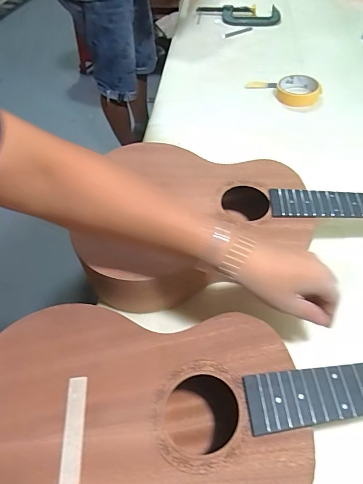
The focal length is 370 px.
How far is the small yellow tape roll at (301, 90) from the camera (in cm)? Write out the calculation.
Opposite edges: (274, 91), (321, 91)
Real size ≈ 9.5 cm
Apparent size = 321 − 274 = 47 px
Depth = focal length × real size / apparent size = 370 × 9.5 / 47 = 74.8 cm
